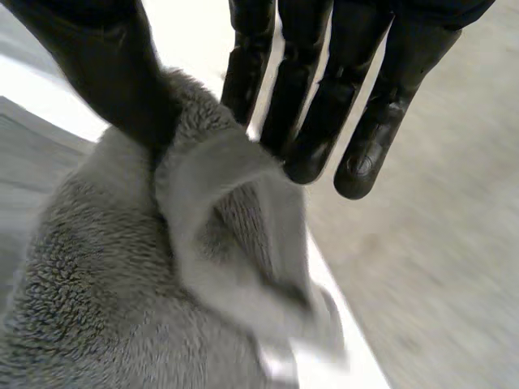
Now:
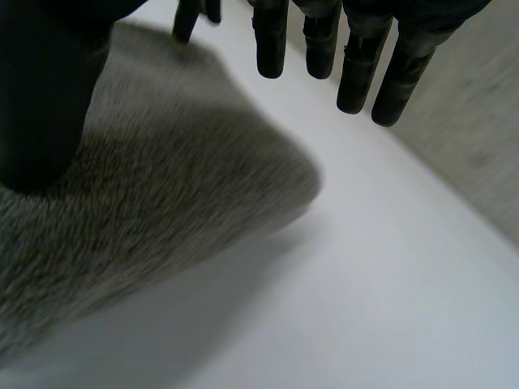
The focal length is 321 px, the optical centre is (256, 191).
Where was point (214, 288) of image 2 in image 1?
out of view
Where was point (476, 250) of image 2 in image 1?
out of view
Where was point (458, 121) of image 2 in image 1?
[398, 298]
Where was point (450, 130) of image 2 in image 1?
[389, 302]
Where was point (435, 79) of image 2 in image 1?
[388, 249]
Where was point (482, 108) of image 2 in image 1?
[421, 294]
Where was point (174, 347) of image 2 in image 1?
out of view
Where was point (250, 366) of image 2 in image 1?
out of view
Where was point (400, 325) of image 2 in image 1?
out of view
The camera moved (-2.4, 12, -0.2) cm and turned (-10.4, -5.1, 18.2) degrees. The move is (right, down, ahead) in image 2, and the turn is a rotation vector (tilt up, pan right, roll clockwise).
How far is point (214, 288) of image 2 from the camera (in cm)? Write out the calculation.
Same point in image 1: out of view, so can't triangulate
Depth by eye ≈ 25.4 cm
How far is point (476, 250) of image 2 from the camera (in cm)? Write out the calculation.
Same point in image 1: out of view, so can't triangulate
Depth by eye ≈ 48.8 cm
